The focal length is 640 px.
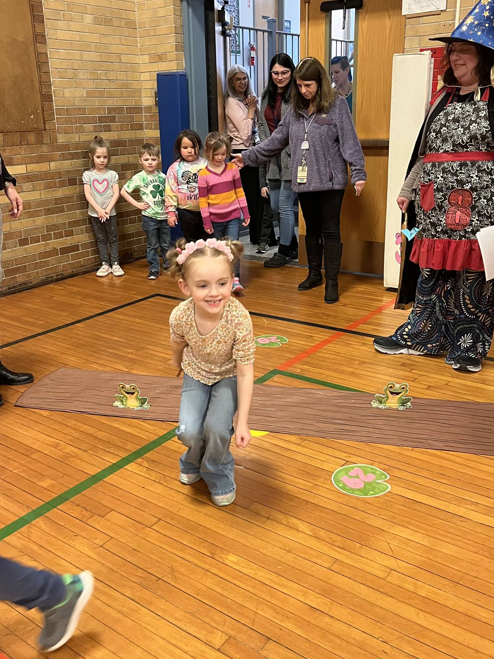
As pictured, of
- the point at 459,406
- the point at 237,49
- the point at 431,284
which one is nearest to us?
the point at 459,406

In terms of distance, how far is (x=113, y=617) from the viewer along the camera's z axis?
68.8 inches

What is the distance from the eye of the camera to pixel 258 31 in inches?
315

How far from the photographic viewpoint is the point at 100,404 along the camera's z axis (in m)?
3.00

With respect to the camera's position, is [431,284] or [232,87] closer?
[431,284]

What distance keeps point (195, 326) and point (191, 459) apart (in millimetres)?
502

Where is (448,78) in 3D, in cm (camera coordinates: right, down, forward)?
(100, -124, 313)

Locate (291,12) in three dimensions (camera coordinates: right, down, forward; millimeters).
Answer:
(651, -4629, 9192)

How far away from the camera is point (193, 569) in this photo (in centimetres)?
191

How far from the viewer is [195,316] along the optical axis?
210 centimetres

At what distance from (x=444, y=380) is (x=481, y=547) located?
51.2 inches

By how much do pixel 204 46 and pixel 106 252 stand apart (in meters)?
2.11

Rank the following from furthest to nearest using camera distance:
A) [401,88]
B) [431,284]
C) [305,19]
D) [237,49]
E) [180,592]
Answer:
[237,49] → [305,19] → [401,88] → [431,284] → [180,592]

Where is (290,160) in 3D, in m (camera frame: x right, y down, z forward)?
(0.31, -1.20, 4.51)

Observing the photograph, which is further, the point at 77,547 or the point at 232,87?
the point at 232,87

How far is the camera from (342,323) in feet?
13.3

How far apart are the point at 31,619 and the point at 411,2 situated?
419 centimetres

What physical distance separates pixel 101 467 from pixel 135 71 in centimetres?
448

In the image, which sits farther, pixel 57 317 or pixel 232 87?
pixel 232 87

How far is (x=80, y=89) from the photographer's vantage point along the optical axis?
533 cm

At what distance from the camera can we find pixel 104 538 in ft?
6.78

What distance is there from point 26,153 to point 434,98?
10.6ft

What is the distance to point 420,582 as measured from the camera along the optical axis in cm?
185
